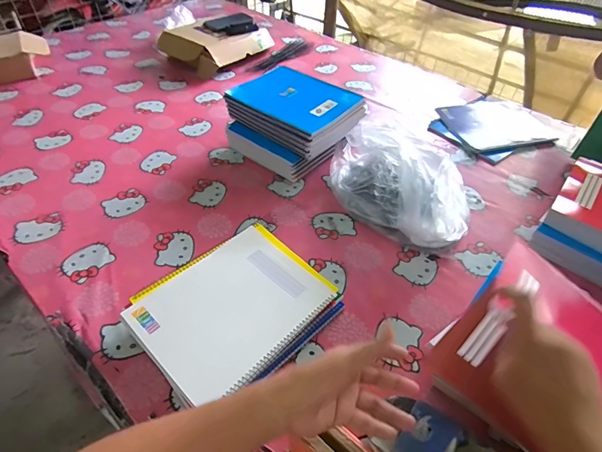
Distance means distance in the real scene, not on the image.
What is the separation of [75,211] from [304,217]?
1.487 ft

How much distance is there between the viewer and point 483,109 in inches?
41.94

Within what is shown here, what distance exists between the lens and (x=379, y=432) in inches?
13.91

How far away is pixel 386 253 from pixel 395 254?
15mm

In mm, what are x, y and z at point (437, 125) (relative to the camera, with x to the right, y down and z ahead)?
(365, -268, 1007)

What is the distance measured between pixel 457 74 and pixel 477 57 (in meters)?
0.118

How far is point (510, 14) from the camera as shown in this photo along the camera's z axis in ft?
5.032

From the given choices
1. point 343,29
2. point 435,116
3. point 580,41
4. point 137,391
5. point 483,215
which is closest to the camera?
point 137,391

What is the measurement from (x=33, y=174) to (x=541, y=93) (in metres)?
1.818

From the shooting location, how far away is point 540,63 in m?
1.542

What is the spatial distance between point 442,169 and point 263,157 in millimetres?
397

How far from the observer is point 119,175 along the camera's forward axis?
82.5 cm

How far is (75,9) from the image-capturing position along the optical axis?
1532 mm

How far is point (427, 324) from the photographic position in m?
0.598

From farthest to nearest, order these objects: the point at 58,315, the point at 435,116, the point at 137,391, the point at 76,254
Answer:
1. the point at 435,116
2. the point at 76,254
3. the point at 58,315
4. the point at 137,391

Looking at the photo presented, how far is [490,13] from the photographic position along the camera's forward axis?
1.588 metres

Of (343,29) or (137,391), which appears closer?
(137,391)

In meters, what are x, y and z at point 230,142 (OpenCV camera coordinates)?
(-0.170, -0.199, 0.903)

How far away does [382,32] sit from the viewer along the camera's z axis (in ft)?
7.043

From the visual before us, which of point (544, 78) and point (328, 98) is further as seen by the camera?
point (544, 78)

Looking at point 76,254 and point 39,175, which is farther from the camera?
point 39,175

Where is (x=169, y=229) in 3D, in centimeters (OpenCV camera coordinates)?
(-25.1, 0.7, 71.6)

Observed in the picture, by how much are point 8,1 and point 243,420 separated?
5.513 feet
